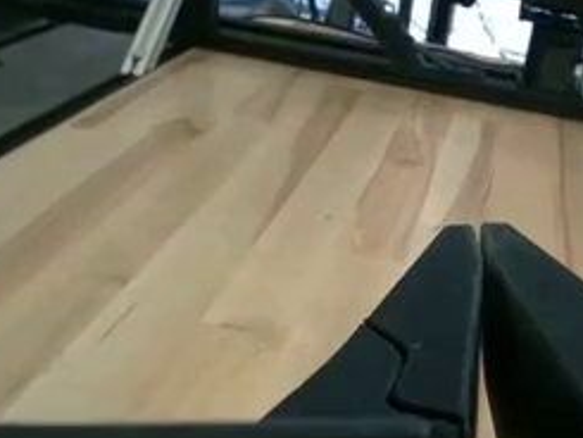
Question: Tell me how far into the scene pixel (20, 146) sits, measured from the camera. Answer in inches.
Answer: 22.0

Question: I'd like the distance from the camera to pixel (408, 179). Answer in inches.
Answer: 22.2

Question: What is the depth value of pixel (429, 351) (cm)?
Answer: 6.9

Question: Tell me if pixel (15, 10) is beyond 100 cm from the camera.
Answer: No.

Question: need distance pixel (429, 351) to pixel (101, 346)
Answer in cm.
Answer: 32.6

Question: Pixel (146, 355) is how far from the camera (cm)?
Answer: 37.4

